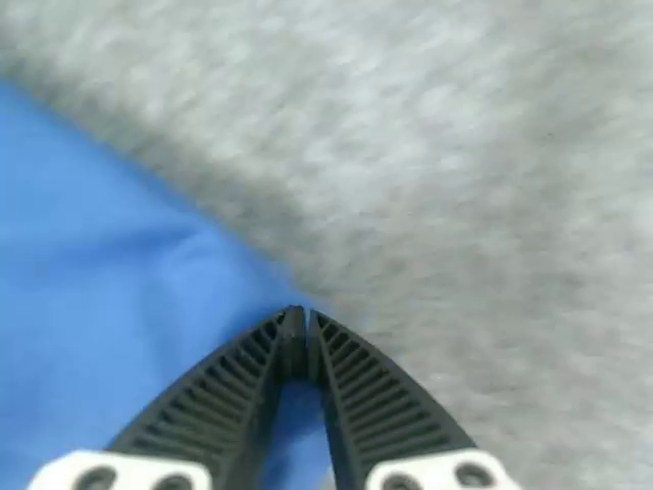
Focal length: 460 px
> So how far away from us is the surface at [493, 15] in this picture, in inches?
6.0
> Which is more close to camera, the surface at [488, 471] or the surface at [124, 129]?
surface at [488, 471]
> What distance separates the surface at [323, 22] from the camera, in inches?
5.8
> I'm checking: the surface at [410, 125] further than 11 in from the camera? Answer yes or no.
No
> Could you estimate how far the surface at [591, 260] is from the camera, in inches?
6.7
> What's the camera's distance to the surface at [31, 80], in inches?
5.4
